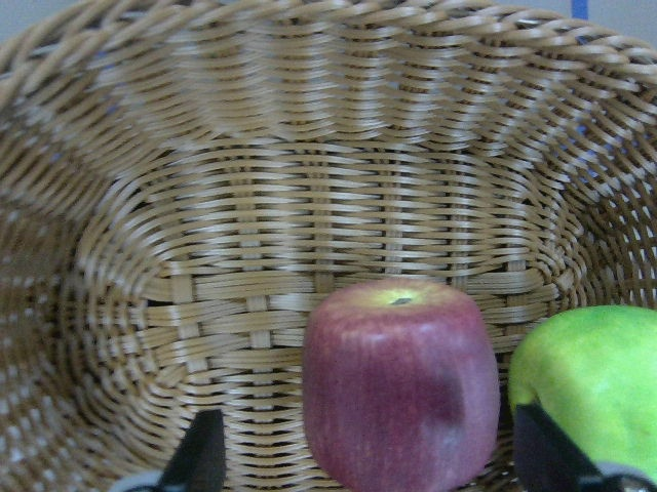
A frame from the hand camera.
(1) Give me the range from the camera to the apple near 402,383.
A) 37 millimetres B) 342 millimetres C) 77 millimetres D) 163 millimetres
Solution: D
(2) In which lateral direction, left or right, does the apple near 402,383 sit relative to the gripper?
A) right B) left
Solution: A
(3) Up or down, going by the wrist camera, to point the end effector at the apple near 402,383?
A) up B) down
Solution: A
